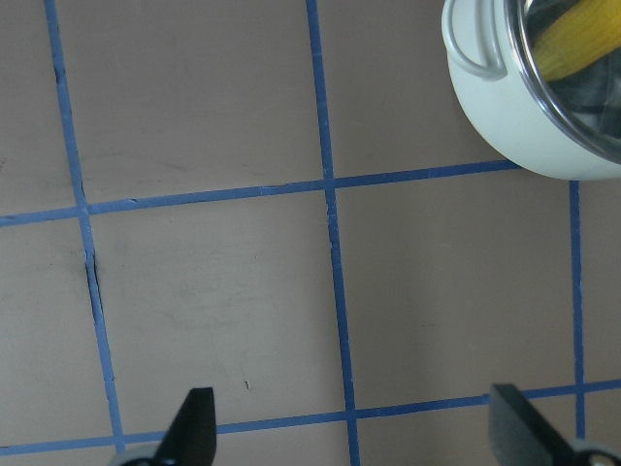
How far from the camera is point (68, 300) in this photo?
1.461ft

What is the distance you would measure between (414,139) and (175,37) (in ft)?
0.805

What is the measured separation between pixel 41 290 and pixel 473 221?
0.433 meters

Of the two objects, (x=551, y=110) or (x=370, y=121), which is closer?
(x=551, y=110)

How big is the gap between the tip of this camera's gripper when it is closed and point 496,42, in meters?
0.262

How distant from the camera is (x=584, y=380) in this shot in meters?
0.465

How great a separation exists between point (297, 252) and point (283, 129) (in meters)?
0.120

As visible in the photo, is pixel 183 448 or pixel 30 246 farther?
pixel 30 246

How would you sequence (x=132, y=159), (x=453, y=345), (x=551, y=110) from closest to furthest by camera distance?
(x=551, y=110) → (x=132, y=159) → (x=453, y=345)

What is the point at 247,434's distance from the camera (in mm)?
465

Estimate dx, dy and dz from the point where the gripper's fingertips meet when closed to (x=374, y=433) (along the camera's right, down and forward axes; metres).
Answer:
(0.050, 0.151, 0.307)

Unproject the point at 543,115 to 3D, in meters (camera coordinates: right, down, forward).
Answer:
(0.155, -0.079, 0.303)

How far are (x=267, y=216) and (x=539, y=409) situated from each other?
347 millimetres

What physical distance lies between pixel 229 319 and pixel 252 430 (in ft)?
0.395

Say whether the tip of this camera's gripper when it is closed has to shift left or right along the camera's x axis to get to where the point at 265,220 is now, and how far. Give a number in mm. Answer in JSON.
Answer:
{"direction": "left", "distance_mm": 60}

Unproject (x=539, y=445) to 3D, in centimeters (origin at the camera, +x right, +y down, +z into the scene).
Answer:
(5.6, 5.4, 11.2)

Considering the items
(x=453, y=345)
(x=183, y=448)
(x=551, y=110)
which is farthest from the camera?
(x=453, y=345)

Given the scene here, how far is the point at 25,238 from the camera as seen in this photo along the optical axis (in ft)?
1.435

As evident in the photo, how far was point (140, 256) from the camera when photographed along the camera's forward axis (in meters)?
0.442

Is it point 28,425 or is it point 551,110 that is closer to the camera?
point 551,110

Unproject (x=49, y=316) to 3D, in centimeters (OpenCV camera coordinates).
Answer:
(-26.4, 8.5, 44.7)

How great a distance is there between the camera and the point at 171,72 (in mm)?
422

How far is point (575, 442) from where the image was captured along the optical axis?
472 millimetres

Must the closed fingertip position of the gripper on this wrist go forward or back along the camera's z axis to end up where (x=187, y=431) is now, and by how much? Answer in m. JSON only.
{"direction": "back", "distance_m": 0.043}

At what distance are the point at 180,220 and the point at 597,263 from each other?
0.418 meters

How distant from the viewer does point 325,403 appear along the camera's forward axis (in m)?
0.463

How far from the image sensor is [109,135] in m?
0.428
